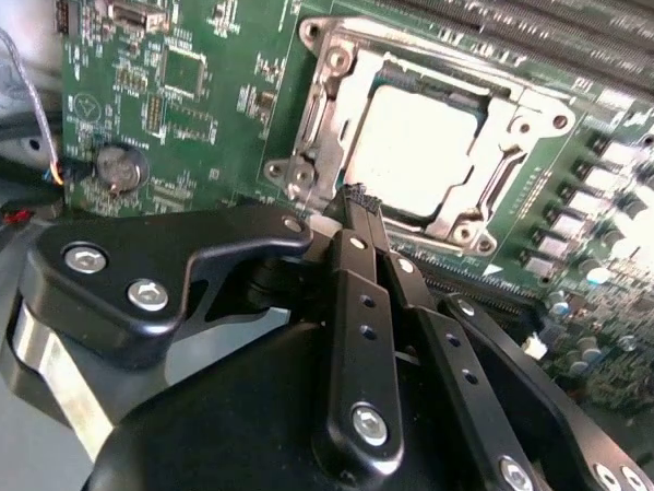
From where the picture was taken, the cpu cover seen at (497, 182) is about 16.5 centimeters away.
The range from the camera to the surface at (465, 282) is 19.2 centimeters.
Depth comparison of the surface at (645, 46) and the surface at (554, 320): the farther is the surface at (554, 320).
Measured from the camera, the farther of the surface at (610, 138) and the surface at (373, 275) is the surface at (610, 138).
